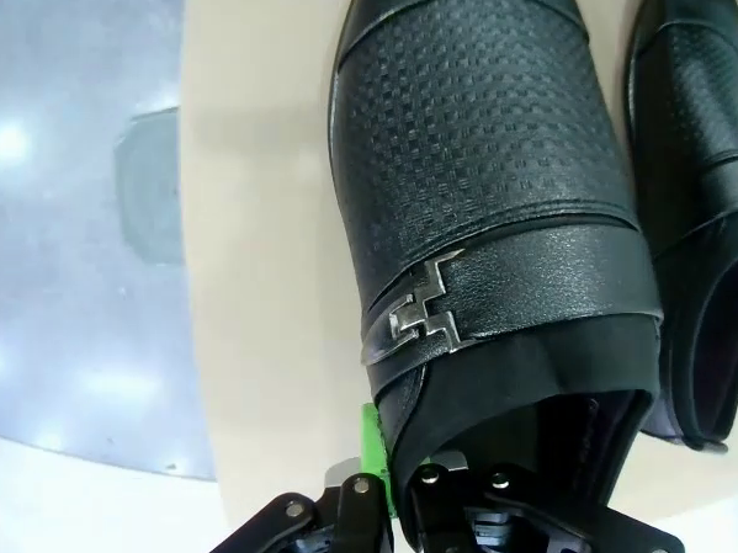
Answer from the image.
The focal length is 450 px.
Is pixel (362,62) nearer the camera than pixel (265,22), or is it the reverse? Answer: Pixel (362,62).
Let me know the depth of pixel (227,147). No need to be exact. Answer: About 8 in.
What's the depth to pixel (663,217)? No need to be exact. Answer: About 7 in.
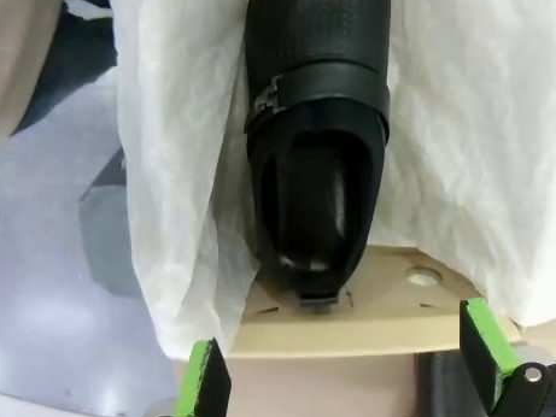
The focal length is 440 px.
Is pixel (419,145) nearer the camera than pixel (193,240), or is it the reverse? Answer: Pixel (193,240).
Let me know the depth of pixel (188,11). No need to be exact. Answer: About 8 in.
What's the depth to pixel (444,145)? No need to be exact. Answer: About 10 in.
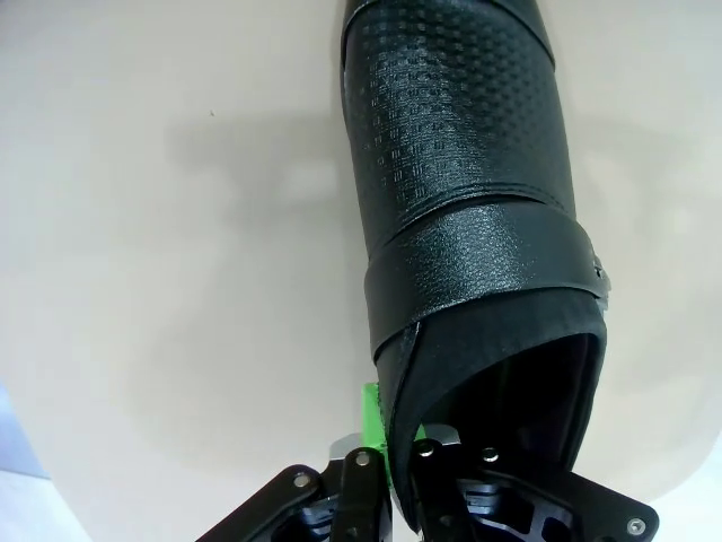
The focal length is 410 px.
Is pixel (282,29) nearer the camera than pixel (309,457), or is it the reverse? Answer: Pixel (282,29).
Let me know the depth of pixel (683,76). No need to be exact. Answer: About 7 in.
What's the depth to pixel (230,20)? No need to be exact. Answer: About 6 in.
